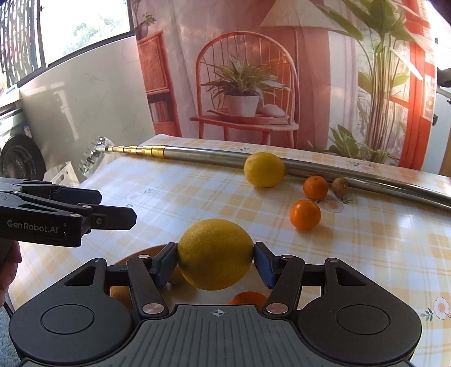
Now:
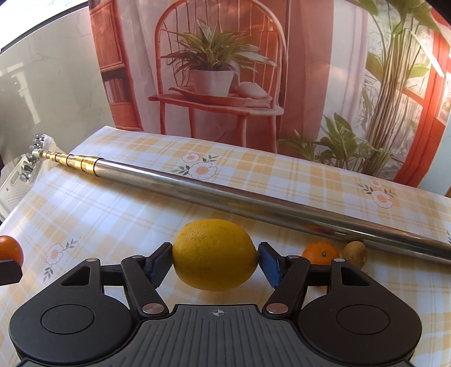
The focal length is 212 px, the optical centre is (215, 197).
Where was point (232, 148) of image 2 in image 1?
[259, 145]
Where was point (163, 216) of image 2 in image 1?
[217, 173]
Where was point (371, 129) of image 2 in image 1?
[369, 134]
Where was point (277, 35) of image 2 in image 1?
[289, 66]
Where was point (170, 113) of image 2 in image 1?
[208, 131]
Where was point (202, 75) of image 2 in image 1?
[234, 100]
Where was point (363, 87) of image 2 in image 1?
[358, 100]
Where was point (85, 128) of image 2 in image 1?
[127, 145]
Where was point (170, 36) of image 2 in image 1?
[208, 68]
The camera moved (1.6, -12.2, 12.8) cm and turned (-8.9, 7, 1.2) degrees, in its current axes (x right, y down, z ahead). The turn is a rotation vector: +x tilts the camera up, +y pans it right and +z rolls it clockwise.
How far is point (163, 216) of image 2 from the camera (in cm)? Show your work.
In image 1: (217, 173)
Lens distortion: small
Without the rotation = (217, 173) rotated by (8.9, -7, -1.2) degrees = (190, 139)
Shift in y = 139 - 216 = -77 px
Pixels from centre = 139 - 197 = -58 px
Depth = (focal length * move down - pixels from centre * move ahead) / shift = (212 * (-12.2) - (-58) * 12.8) / (-77) = (-2586.4 - (-742.4)) / (-77) = -1844 / (-77) = 23.9 cm
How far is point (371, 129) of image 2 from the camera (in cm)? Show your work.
In image 1: (369, 134)
Lens distortion: too large to triangulate
Depth by eye ≈ 43.1 cm
